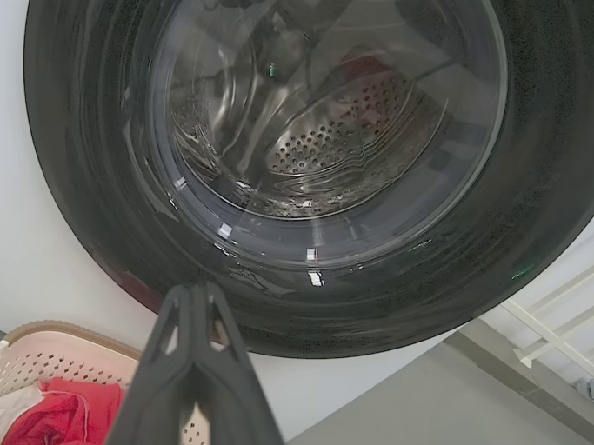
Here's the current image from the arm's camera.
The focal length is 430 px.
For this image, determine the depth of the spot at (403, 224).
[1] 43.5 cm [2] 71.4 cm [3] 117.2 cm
1
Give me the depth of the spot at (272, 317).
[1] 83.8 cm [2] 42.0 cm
2
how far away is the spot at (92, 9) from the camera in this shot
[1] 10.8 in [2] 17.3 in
1
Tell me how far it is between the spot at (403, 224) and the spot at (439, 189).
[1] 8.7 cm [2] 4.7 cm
2
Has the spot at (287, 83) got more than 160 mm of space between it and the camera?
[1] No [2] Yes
2
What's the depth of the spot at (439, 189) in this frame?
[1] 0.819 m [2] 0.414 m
2
